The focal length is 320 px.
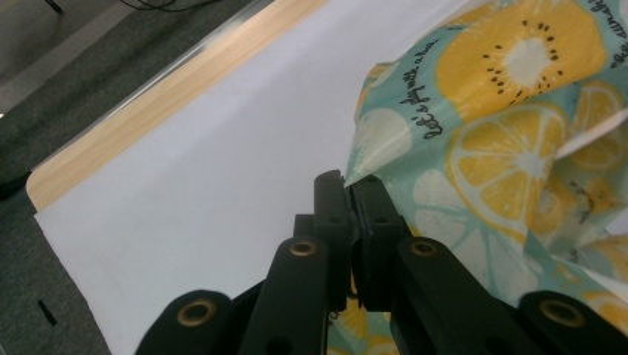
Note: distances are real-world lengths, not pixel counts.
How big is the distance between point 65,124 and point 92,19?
483 millimetres

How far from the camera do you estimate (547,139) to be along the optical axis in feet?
0.408

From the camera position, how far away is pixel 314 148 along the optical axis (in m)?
0.385

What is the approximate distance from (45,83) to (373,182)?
162.3cm

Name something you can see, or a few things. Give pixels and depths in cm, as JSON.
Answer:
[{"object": "counter", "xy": [206, 161], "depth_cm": 38.8}, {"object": "bag", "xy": [511, 133], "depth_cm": 12.3}]

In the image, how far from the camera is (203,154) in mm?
391

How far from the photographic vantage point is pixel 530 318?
5.4 cm

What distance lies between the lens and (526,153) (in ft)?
0.400

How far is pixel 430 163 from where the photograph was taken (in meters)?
0.121

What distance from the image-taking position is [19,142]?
1.179m

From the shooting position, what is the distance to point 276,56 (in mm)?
426

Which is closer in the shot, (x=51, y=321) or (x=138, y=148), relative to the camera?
(x=138, y=148)

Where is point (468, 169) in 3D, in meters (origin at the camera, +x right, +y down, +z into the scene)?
(0.057, -0.003, 0.119)

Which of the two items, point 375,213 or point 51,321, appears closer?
point 375,213

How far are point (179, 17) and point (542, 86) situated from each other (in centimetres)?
149.7

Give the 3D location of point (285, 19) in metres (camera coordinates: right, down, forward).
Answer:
(-0.042, -0.226, 0.459)

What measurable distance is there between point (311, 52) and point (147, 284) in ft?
1.127

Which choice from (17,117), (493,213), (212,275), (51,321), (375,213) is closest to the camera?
(375,213)
